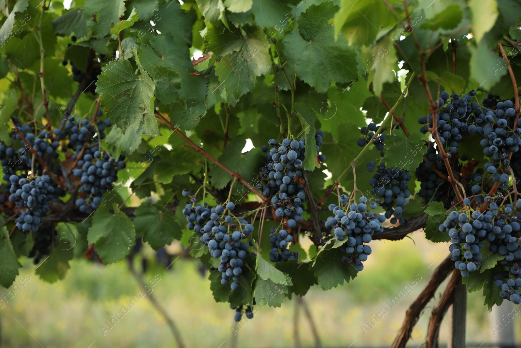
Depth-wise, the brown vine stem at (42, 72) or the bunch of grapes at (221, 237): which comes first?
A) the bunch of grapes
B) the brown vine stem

A) the bunch of grapes

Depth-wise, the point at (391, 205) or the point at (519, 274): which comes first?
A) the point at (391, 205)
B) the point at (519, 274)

B) the point at (519, 274)

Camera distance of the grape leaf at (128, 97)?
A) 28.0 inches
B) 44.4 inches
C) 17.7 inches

A) 28.0 inches

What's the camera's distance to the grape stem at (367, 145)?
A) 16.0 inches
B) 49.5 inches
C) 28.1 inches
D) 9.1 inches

C) 28.1 inches

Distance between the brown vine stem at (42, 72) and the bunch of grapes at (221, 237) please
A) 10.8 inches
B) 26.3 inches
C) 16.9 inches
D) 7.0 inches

C) 16.9 inches

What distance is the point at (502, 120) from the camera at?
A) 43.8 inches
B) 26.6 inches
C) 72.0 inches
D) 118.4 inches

B) 26.6 inches

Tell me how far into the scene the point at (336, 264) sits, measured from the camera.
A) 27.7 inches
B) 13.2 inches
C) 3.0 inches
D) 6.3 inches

A) 27.7 inches

